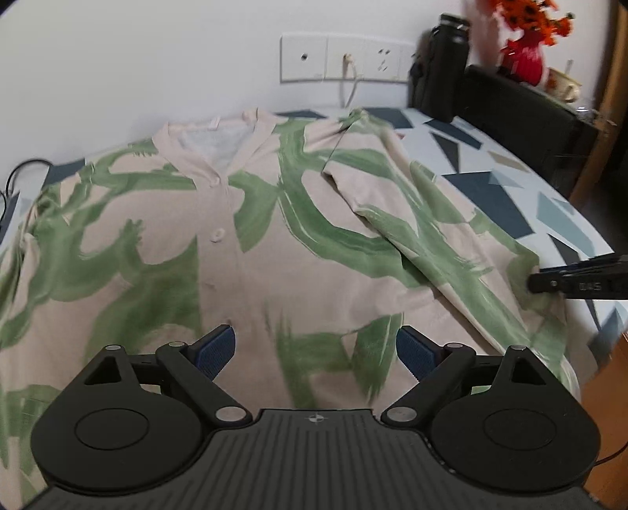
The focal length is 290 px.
Prompt: What's the camera's distance to the spot at <391, 208> (cm)? Roughly is fine. Don't use digits.
Response: Thirty centimetres.

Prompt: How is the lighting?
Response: Bright indoor light, soft shadows

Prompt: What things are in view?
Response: Shirt, table, wall sockets, black bottle, flowers, vase, cup, grippers

Prompt: Determine the additional camera distance of the spot at <360, 96> over the spot at <137, 388>. (in cm) Roughly is fine. Don't use digits.
Response: Forty-eight centimetres.

Prompt: What distance separates the green-patterned button shirt at pixel <220, 251> from the camera (cm)? Roughly is fine. Don't use digits.
Response: Twenty-five centimetres.

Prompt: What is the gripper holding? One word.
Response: Nothing

Prompt: distance the green-patterned button shirt at pixel <220, 251> and the spot at <336, 159>
(in cm) Roughly is fine. Don't use digits.
Response: Eighteen centimetres.

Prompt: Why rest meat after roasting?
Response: Resting lets the juices settle so the meat stays moist when it is cut.

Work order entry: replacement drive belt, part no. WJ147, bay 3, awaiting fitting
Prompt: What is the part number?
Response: The part number is WJ147.

